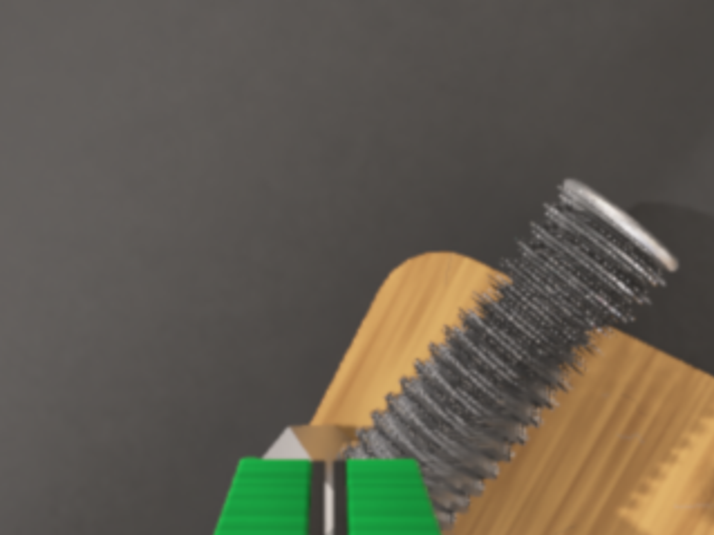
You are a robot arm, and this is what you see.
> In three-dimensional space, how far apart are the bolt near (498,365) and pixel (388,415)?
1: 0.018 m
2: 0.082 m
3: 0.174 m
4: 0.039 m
1
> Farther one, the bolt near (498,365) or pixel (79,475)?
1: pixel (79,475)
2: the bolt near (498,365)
1
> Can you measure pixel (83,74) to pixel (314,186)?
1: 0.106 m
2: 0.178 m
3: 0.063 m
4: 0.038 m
4
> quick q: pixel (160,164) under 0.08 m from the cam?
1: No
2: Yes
1
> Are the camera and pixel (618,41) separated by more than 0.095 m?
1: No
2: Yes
2
